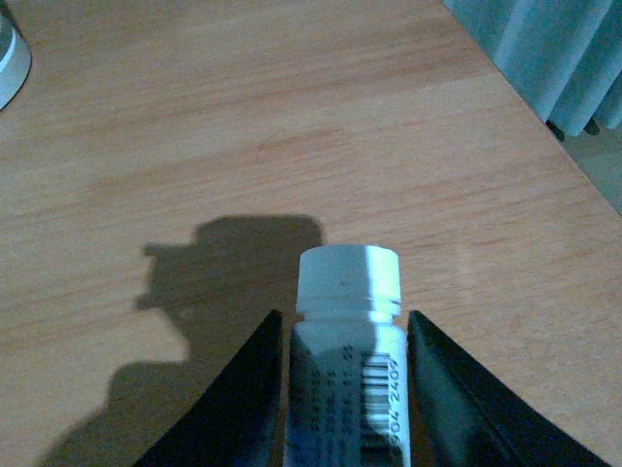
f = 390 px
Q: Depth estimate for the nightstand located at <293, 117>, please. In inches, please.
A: 6.8 in
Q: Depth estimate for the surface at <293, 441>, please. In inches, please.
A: 3.0 in
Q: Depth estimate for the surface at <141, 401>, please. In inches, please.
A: 4.4 in
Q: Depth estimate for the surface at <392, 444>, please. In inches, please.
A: 3.0 in
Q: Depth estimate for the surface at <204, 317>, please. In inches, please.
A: 4.9 in
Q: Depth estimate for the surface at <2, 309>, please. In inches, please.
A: 5.1 in
